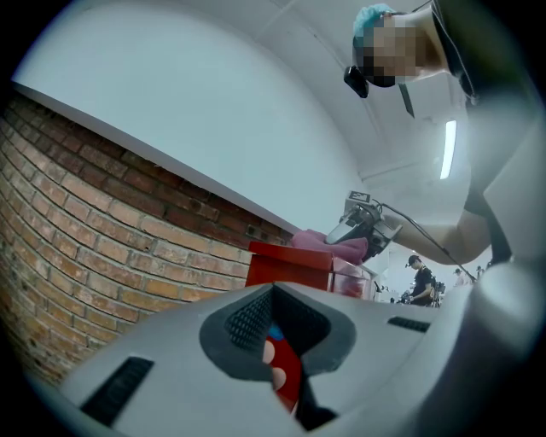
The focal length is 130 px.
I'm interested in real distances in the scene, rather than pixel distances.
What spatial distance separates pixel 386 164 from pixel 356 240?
88.86 inches

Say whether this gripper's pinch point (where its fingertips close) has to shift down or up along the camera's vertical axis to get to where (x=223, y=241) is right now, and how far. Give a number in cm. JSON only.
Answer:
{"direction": "down", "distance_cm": 3.2}

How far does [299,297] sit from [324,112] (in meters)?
1.93

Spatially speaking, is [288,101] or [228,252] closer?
[228,252]

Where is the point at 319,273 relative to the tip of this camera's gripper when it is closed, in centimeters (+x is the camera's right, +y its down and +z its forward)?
(5.5, 2.3, 5.5)

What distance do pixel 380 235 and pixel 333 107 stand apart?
1.91 meters

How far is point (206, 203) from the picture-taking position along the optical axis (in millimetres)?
437

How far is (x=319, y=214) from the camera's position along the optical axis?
0.70m

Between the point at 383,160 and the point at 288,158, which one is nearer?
the point at 288,158

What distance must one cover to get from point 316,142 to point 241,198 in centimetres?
78.6

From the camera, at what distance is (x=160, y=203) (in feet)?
1.10

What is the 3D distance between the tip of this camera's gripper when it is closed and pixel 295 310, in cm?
3.4

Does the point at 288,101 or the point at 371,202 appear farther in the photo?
the point at 288,101

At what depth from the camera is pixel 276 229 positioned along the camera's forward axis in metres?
0.65

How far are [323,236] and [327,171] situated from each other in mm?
791

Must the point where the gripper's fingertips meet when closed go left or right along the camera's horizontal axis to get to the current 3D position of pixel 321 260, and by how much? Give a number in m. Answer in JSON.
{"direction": "right", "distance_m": 0.054}

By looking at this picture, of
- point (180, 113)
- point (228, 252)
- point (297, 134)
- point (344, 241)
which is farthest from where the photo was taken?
point (297, 134)

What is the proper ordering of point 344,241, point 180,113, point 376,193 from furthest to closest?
point 376,193 > point 180,113 > point 344,241

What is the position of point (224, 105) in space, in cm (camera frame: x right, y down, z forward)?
(-18.4, -42.7, 37.5)

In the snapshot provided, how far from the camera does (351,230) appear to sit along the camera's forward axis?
0.24 m

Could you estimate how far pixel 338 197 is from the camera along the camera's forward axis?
0.96 metres

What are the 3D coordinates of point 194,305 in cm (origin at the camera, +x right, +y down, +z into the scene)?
(-5.0, 5.6, 6.6)

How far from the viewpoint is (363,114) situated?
1242mm

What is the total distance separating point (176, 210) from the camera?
366 millimetres

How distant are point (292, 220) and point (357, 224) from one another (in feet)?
0.99

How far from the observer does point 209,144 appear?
32.9 centimetres

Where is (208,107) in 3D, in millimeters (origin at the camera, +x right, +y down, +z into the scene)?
(-223, -383, 331)
